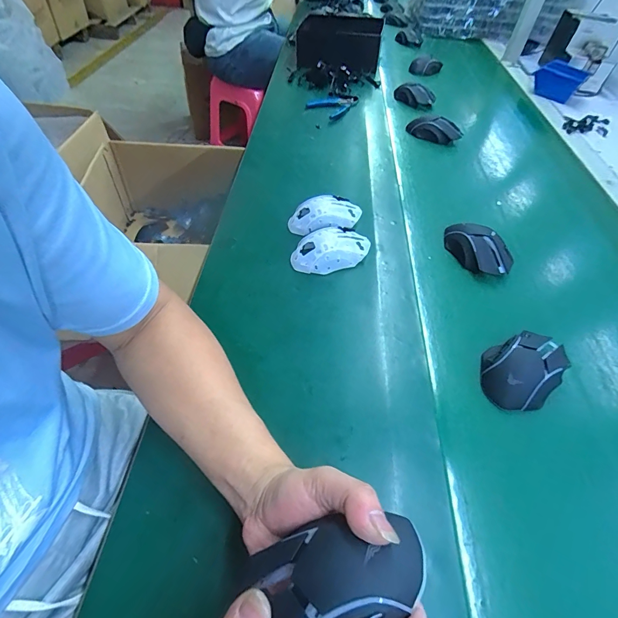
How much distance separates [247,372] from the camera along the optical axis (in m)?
0.409

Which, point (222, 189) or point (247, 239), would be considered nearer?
point (247, 239)

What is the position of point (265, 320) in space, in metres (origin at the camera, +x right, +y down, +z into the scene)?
(-0.056, 0.015, 0.453)

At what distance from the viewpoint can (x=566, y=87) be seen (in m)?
0.955

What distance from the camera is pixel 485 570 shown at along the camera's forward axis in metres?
0.306

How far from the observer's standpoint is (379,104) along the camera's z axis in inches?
34.35

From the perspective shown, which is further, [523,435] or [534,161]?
[534,161]

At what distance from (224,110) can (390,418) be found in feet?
5.453

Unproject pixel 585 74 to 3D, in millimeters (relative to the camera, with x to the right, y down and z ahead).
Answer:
(734, -624, 949)

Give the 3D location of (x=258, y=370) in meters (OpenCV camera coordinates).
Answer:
(-0.058, 0.070, 0.410)

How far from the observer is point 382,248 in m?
0.539

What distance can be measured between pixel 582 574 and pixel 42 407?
0.476 m

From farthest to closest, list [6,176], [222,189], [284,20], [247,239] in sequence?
[284,20], [222,189], [247,239], [6,176]

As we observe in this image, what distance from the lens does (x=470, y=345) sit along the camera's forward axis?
0.447 meters

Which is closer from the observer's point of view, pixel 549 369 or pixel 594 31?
pixel 549 369

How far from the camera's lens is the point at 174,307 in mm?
362

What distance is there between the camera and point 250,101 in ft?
4.969

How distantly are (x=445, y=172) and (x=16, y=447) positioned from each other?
0.760m

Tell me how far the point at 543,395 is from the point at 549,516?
123mm

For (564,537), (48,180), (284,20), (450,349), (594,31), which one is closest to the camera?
(48,180)

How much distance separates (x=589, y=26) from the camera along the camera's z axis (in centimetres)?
101.9

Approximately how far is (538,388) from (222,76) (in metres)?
1.682

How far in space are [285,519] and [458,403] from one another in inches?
9.75
